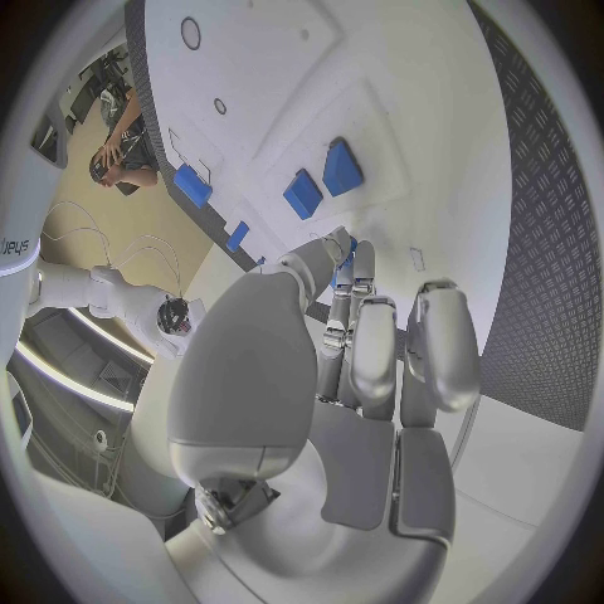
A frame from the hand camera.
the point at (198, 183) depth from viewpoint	21.0 centimeters
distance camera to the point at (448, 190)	6.1 centimeters
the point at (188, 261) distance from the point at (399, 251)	211.1 centimeters
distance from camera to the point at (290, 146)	9.5 centimeters
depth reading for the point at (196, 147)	13.3 centimeters
